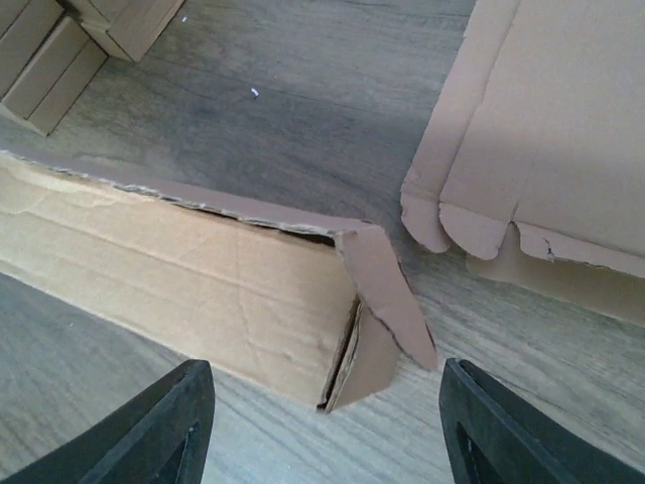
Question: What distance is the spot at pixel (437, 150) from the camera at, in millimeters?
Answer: 354 millimeters.

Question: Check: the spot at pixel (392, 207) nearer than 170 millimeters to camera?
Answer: No.

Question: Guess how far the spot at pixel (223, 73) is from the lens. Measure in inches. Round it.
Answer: 18 inches.

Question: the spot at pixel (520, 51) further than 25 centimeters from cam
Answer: Yes.

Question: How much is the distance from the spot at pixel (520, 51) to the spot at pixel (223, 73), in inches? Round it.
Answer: 13 inches.

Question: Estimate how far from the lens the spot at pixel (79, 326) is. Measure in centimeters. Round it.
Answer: 39 centimeters.

